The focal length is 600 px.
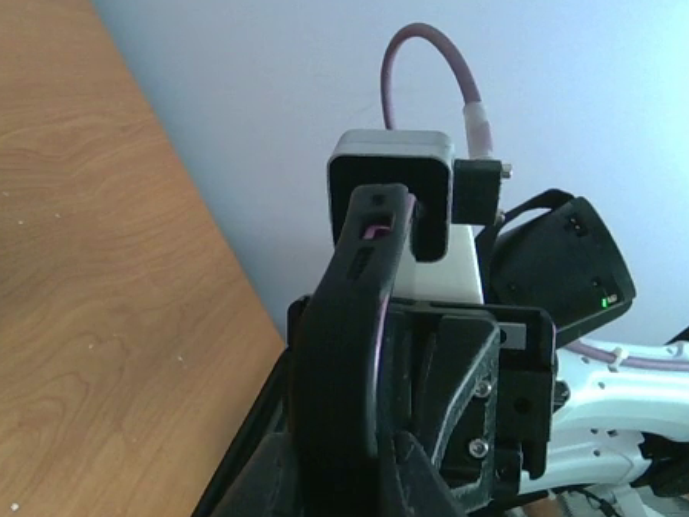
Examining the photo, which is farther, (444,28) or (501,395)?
(444,28)

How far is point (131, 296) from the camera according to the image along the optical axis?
51.7cm

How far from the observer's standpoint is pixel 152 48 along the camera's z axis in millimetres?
734

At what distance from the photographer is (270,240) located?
773 mm

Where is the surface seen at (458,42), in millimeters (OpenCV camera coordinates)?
(130, -249, 688)

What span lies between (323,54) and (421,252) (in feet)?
1.82

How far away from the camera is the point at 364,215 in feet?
0.40

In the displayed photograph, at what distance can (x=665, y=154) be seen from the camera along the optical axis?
0.69m

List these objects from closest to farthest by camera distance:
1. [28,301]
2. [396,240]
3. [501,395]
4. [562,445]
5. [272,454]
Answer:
[272,454], [396,240], [501,395], [28,301], [562,445]

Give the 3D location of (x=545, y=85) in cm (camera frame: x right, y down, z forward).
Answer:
(23.0, -19.8, 68.7)

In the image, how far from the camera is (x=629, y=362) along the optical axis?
1.348 feet

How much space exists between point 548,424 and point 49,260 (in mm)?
370

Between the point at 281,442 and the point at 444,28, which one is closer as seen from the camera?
the point at 281,442

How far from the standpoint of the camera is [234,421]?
1.913 feet

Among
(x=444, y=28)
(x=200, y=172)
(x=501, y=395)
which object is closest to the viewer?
(x=501, y=395)

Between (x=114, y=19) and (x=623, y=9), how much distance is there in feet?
1.96

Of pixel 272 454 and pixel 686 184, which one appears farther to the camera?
pixel 686 184

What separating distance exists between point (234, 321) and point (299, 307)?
17.81 inches

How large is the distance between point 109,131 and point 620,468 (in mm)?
557

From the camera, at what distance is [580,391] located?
374 mm

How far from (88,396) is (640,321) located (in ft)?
2.08

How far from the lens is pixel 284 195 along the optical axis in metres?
0.76

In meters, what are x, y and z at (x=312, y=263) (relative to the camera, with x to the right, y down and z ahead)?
(-0.042, 0.006, 0.776)
